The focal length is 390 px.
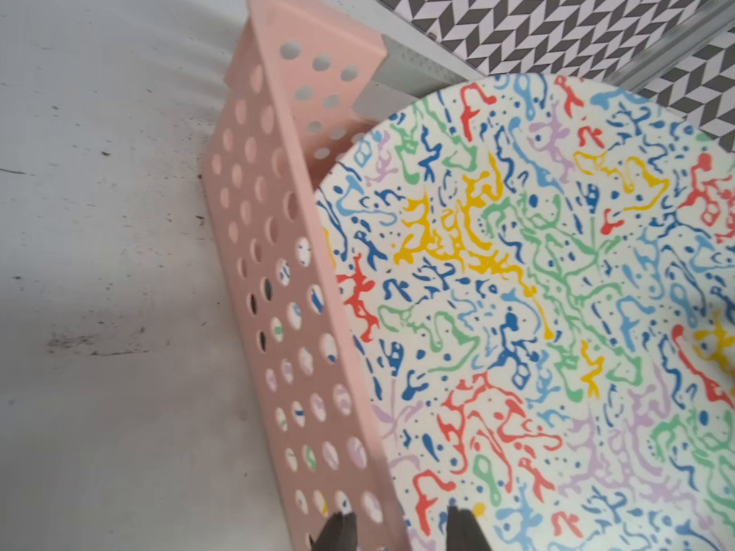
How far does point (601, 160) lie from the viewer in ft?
0.704

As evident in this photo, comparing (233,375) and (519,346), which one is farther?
(519,346)

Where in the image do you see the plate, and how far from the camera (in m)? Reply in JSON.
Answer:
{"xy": [565, 323], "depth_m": 0.210}

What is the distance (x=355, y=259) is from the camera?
0.644 feet

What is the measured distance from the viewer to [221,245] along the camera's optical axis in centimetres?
17.8

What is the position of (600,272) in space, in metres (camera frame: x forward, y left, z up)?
(0.214, -0.125, 0.001)

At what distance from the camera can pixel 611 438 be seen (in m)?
0.195

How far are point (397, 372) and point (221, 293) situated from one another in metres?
0.091

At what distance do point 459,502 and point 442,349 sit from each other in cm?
6.6

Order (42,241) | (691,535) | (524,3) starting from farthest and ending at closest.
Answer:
(524,3) → (691,535) → (42,241)

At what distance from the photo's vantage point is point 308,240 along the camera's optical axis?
119 millimetres

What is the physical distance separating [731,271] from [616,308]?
5.2 cm

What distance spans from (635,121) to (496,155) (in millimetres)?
72

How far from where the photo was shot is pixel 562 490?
0.187 metres

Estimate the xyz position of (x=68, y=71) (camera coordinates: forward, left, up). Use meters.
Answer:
(0.172, 0.135, 0.086)

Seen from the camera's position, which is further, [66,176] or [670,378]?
[670,378]

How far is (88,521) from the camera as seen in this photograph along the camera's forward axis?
0.406 ft

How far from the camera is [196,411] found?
157 mm
